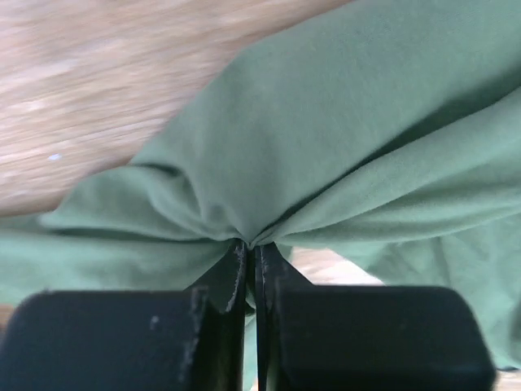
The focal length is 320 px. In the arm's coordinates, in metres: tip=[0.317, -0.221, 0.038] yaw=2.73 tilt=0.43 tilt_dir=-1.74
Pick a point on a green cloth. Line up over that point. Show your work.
Green cloth: at (359, 134)
Going straight down, the gripper lands at: (258, 216)
Gap right in the picture ≈ 0.044 m
Gap up in the picture ≈ 0.047 m
Picture right, in the arm's axes = (cos(yaw), sin(yaw)) = (cos(2.73), sin(2.73)) = (-0.916, 0.400)
Picture up, in the arm's axes = (-sin(yaw), cos(yaw)) = (-0.400, -0.916)
Move = gap right · picture right + gap up · picture up = 0.044 · (-0.916, 0.400) + 0.047 · (-0.400, -0.916) = (-0.059, -0.025) m
Goal = tip + move = (0.317, -0.221) + (-0.059, -0.025) = (0.258, -0.246) m
Distance to move = √((-0.059)² + (-0.025)²) = 0.064 m
Lined up before moving (within 0.02 m)? 0.064 ≥ 0.02, so no
